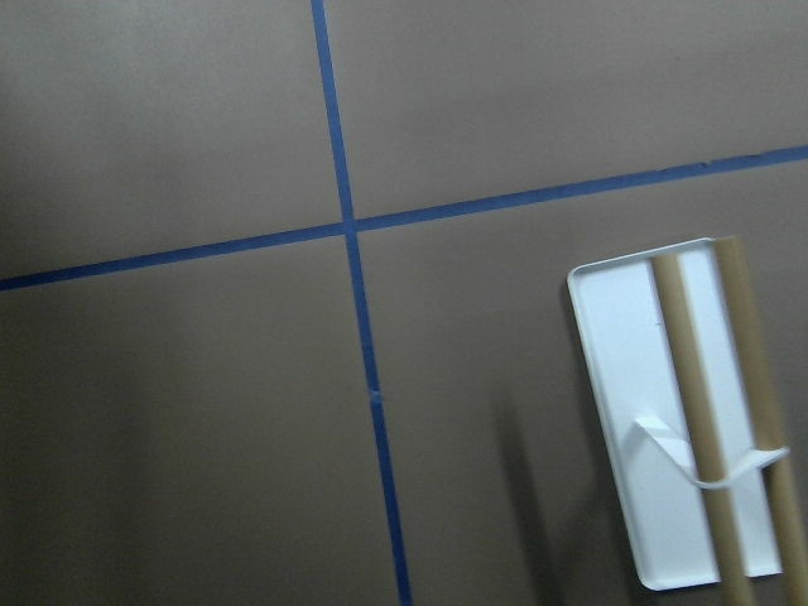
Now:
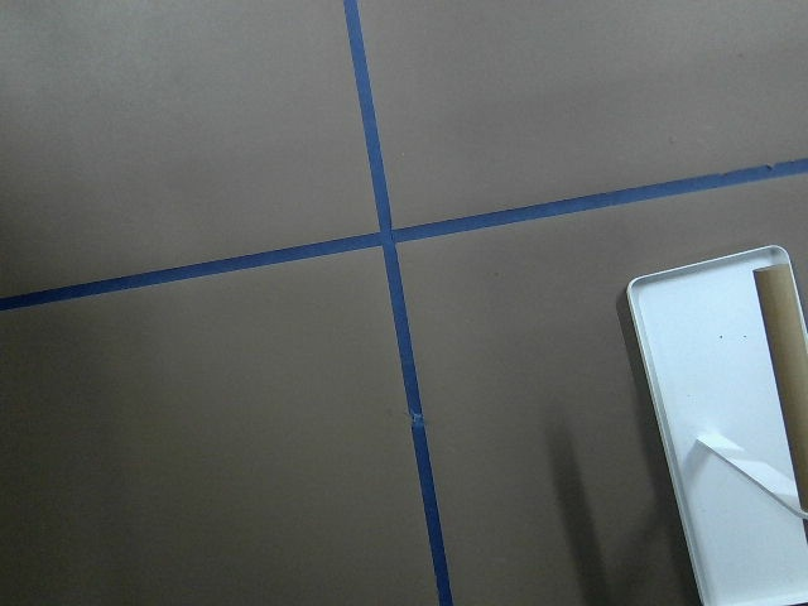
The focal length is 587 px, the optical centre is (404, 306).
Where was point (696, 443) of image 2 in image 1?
[633, 425]
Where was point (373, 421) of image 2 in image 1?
[334, 396]
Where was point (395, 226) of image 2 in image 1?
[357, 216]
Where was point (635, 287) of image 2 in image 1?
[576, 276]
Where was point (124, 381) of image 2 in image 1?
[112, 356]
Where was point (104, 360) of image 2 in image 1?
[95, 336]
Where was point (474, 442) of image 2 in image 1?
[425, 418]
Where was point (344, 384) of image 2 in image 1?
[308, 362]
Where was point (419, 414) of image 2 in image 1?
[377, 392]
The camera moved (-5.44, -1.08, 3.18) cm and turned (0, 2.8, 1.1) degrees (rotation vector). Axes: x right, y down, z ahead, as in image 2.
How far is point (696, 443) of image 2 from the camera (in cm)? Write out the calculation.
Same point in image 1: (633, 425)
Lens distortion: small
With the camera's turn undone = (633, 425) rotated by (0, -2.8, -1.1) degrees = (603, 419)
Parallax in x = 603 − 696 = -93 px
Pixels from centre = 603 − 404 = 199 px
Depth = (focal length × move right − pixels from centre × move ahead) ÷ parallax = (587 × (-5.44) − 199 × 3.18) ÷ (-93) = (-3193.28 − 632.82) ÷ (-93) = -3826.1 ÷ (-93) = 41.1 cm
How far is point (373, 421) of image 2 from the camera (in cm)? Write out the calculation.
Same point in image 1: (334, 396)
Lens distortion: small
With the camera's turn undone = (334, 396) rotated by (0, -2.8, -1.1) degrees = (306, 398)
Parallax in x = 306 − 373 = -67 px
Pixels from centre = 306 − 404 = -98 px
Depth = (focal length × move right − pixels from centre × move ahead) ÷ parallax = (587 × (-5.44) − (-98) × 3.18) ÷ (-67) = (-3193.28 − (-311.64)) ÷ (-67) = -2881.64 ÷ (-67) = 43.0 cm
